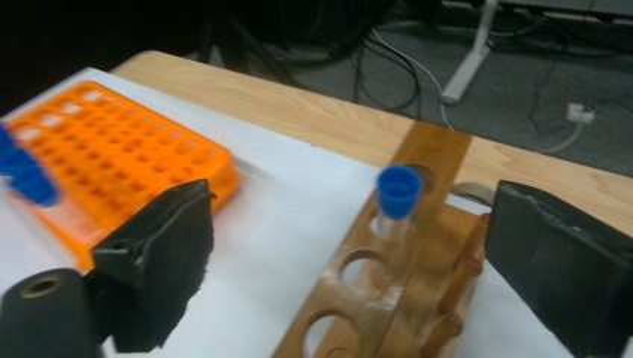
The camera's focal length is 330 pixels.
The camera depth at the orange tube rack at column 112, row 157 is 26.9 cm.
The camera is separated from the long wooden rack at column 396, row 285 by 13.6 cm.
Measured from the camera, the closer of the point at column 578, row 108 and the point at column 197, row 66 is the point at column 197, row 66.
